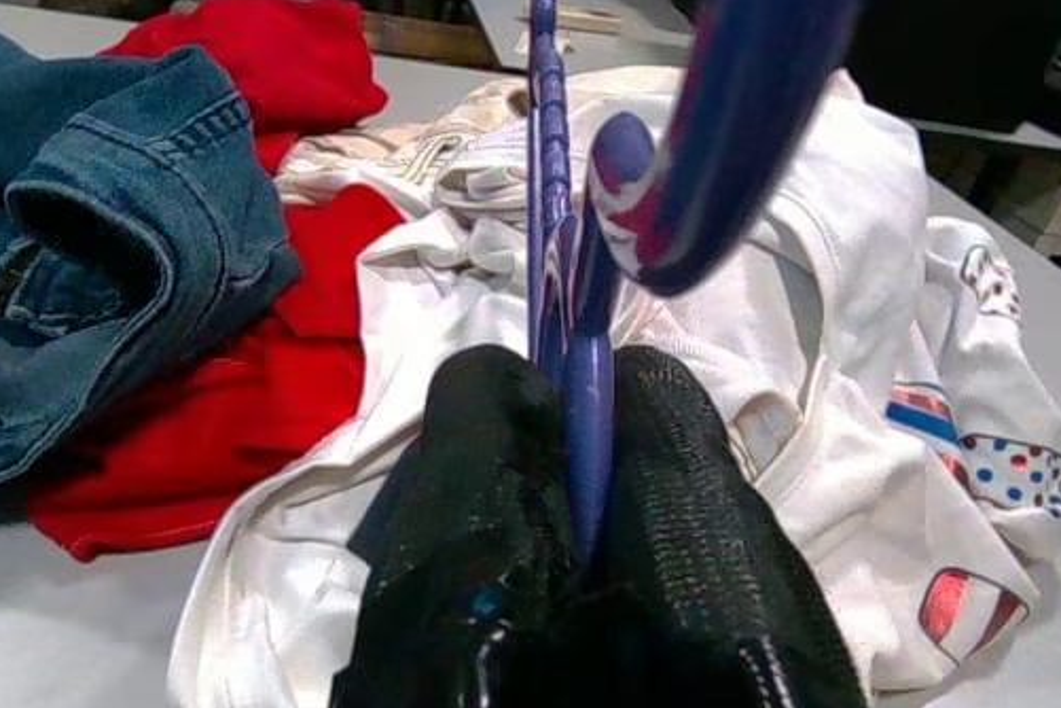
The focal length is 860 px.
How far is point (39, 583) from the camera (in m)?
0.247
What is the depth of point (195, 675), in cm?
21.1
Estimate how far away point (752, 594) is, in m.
0.058
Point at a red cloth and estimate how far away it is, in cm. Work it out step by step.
Position in the image: (159, 465)
Endpoints: (88, 560), (355, 273)
Apparent span = sqrt((355 - 88)^2 + (560 - 273)^2) = 392 px
Actual span ≈ 12.4 cm
Depth = focal length * actual span / apparent span = 860 * 12.4 / 392 = 27.2 cm
